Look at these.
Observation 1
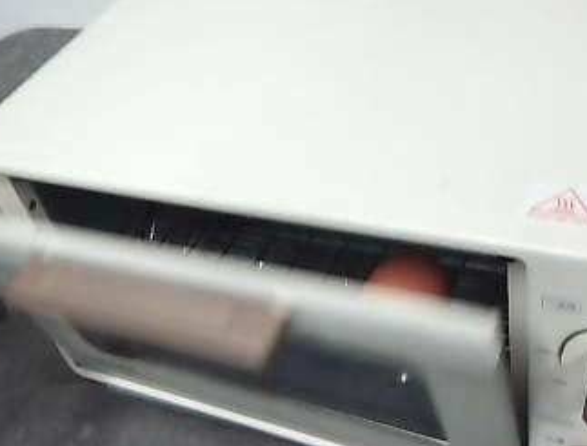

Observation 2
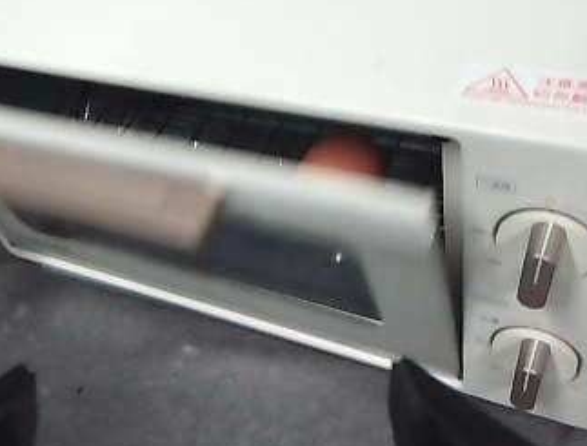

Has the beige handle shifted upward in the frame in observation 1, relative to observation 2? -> No
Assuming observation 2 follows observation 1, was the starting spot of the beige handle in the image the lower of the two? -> Yes
